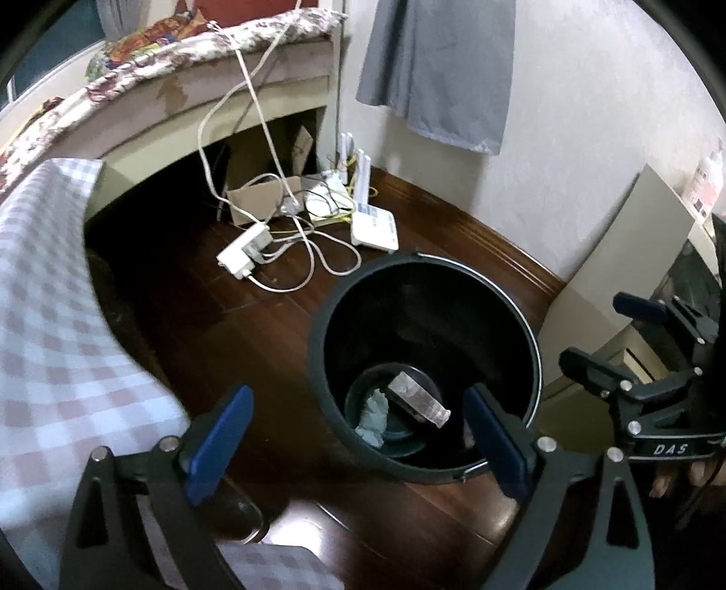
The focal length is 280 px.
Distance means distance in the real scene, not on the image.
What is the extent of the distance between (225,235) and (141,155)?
33.4 centimetres

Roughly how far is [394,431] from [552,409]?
25.9 centimetres

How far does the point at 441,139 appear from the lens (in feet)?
1.25

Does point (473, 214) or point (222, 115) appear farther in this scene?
point (473, 214)

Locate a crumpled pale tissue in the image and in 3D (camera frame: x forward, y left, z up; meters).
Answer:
(375, 418), at (0.410, -0.032, -0.171)

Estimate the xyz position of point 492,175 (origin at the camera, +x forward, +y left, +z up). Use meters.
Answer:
(0.529, -0.320, 0.308)

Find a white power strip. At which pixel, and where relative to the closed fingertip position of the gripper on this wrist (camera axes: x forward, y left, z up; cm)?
[243,254], offset (43.3, 24.2, 15.3)

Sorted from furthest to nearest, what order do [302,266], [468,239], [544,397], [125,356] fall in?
[468,239] > [302,266] > [544,397] > [125,356]

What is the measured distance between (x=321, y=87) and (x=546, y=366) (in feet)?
2.73

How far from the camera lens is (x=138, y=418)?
0.09m

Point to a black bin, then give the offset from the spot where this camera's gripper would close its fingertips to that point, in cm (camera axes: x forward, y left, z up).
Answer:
(522, 327), offset (13.9, -18.8, 1.4)

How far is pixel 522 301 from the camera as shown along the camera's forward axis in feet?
1.92

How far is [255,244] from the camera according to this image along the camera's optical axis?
592 millimetres

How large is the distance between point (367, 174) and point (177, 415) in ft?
2.17

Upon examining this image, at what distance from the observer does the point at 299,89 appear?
20.80 inches

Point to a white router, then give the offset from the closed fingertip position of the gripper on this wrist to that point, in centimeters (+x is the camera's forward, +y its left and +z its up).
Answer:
(375, 227), offset (51.6, -4.9, 23.1)

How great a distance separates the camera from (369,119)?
2.113 ft

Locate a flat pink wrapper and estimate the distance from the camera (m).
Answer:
(418, 400), 0.412 m

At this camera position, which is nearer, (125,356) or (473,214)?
(125,356)

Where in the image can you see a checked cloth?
[50, 318]

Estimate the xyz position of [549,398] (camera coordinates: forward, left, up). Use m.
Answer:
(0.331, -0.297, -0.137)

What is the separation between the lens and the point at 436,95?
1.080 ft

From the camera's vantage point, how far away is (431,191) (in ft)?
2.26
